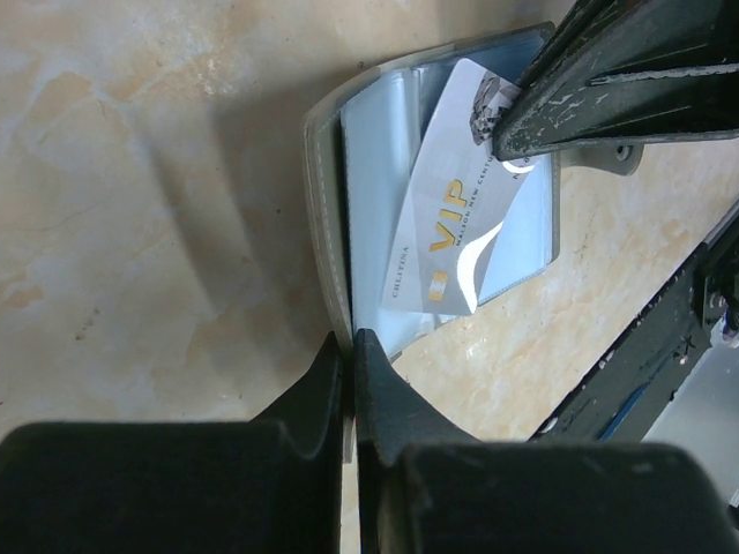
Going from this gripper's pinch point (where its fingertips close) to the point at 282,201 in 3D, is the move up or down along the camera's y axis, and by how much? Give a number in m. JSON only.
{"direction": "up", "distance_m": 0.042}

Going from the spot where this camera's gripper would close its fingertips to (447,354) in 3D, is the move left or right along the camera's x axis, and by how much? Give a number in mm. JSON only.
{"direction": "right", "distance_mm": 39}

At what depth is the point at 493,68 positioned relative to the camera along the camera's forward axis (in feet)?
0.567

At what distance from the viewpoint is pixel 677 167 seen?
32.1 centimetres

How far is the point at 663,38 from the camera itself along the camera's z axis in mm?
152

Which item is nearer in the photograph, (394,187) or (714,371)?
(394,187)

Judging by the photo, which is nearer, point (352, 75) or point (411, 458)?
point (411, 458)

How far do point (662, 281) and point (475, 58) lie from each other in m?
0.265

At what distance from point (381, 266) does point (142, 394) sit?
0.079m

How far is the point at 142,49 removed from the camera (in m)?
0.113

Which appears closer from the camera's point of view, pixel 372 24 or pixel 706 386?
pixel 372 24

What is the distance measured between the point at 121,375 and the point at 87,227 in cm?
4.0

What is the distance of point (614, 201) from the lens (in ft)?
0.915

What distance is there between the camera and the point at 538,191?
201mm

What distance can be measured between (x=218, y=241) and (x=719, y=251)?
0.404m

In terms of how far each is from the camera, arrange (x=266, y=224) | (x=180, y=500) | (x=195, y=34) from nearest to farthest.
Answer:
(x=180, y=500), (x=195, y=34), (x=266, y=224)

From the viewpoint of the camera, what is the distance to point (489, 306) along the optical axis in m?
0.228

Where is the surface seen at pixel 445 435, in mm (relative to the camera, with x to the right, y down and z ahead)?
(11, 24, 75)

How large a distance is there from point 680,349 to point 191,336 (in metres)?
0.396

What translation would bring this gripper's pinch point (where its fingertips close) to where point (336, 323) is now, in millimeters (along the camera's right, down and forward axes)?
(-4, -7, -15)

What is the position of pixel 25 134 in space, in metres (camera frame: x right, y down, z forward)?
(-0.073, -0.030, 0.103)

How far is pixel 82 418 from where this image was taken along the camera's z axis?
0.412 feet

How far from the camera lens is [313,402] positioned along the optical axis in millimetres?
90

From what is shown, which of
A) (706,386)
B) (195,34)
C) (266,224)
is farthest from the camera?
(706,386)

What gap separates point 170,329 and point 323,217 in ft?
0.172

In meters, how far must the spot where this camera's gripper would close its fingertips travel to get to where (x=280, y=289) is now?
0.028

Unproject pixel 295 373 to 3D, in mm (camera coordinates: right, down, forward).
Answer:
(-25, 32, 167)
